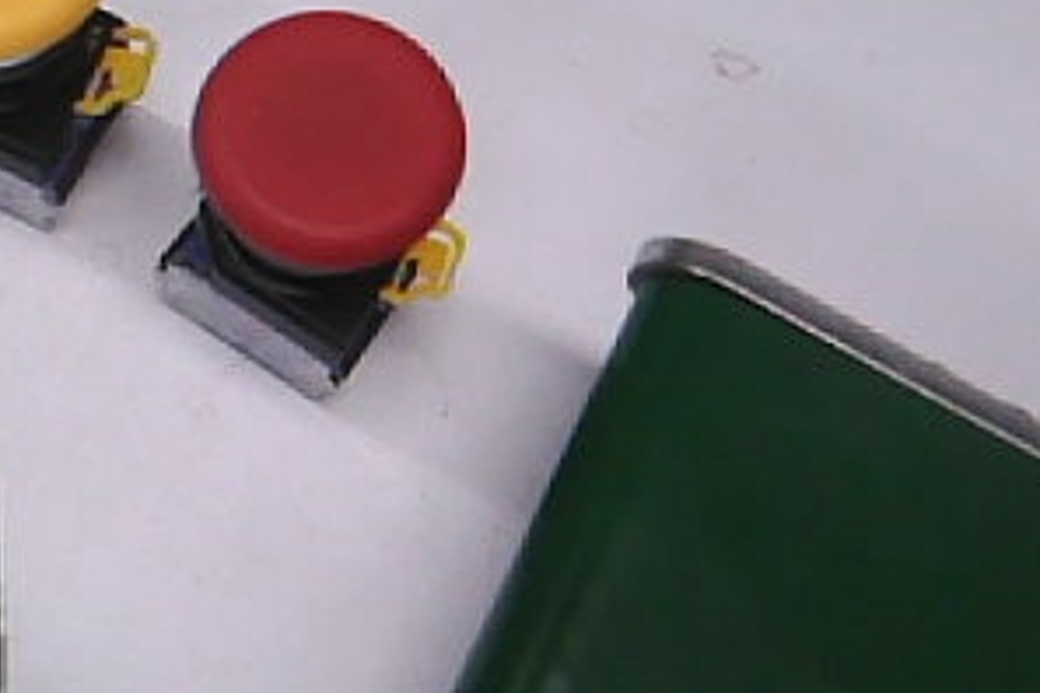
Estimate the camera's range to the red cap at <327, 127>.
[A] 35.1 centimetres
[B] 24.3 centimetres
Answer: [B] 24.3 centimetres
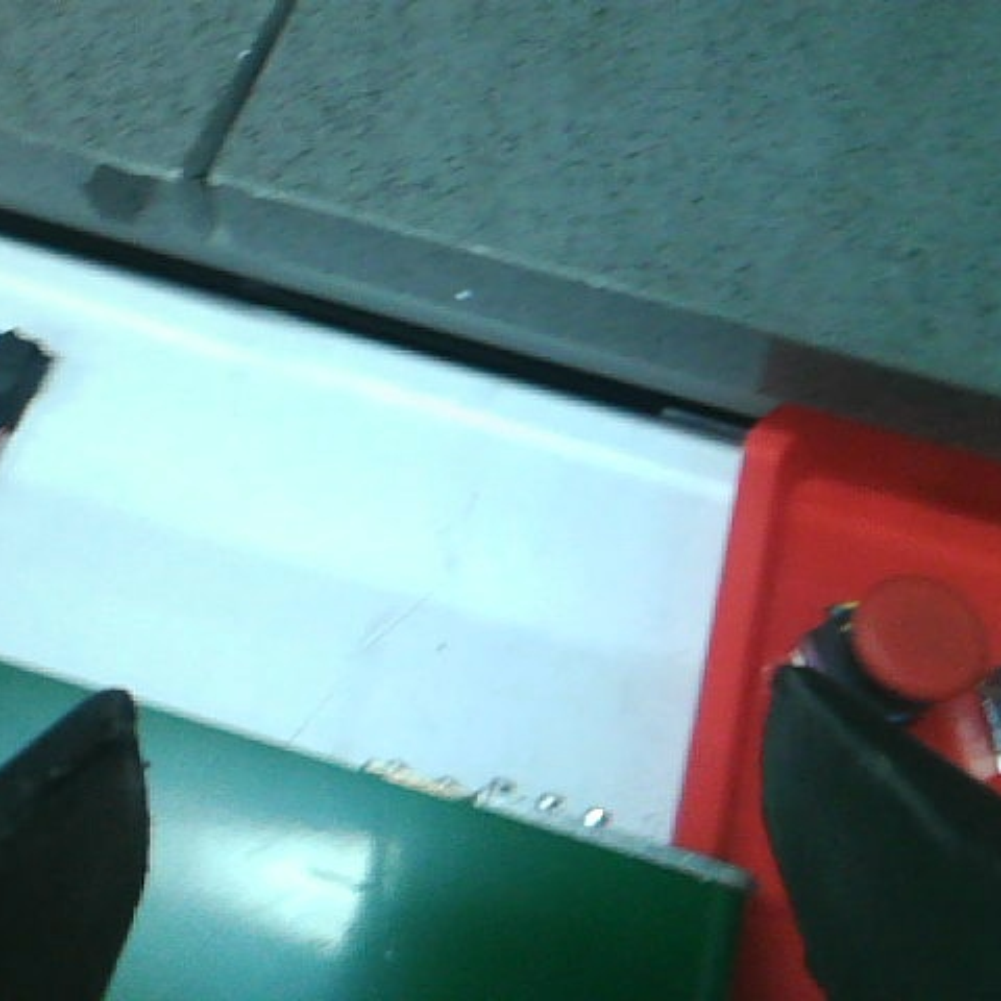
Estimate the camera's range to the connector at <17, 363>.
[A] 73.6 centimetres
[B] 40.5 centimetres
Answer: [B] 40.5 centimetres
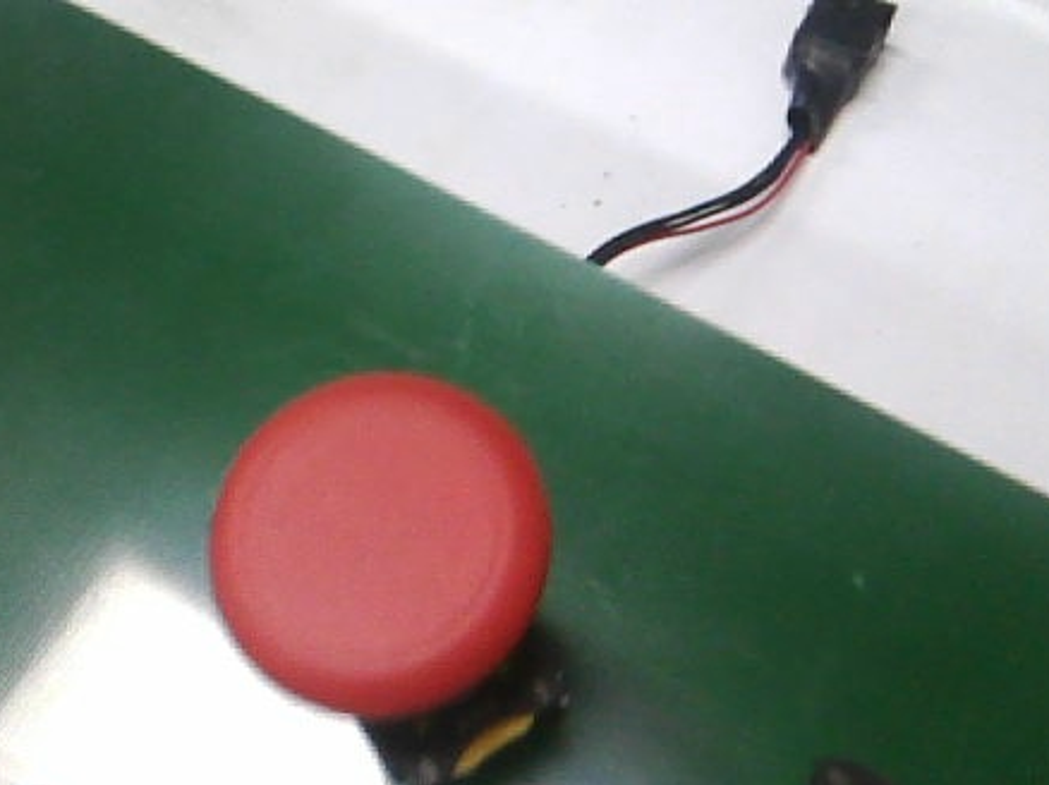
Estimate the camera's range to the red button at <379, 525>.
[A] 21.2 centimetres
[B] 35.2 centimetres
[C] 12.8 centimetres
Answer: [C] 12.8 centimetres
